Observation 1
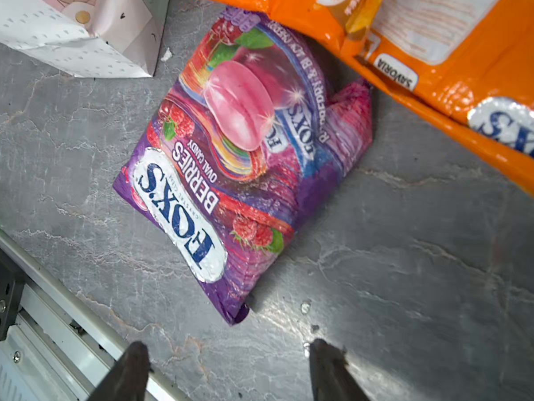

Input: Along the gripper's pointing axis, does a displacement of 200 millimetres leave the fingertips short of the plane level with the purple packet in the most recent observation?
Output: nope
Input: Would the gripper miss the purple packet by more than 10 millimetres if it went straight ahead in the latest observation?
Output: yep
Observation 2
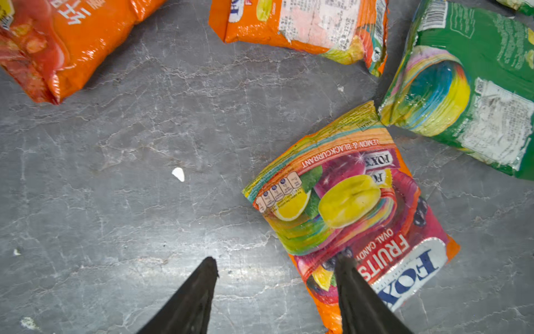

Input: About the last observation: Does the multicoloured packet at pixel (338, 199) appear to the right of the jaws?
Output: yep
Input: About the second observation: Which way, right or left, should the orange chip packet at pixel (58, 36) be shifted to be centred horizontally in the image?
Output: right
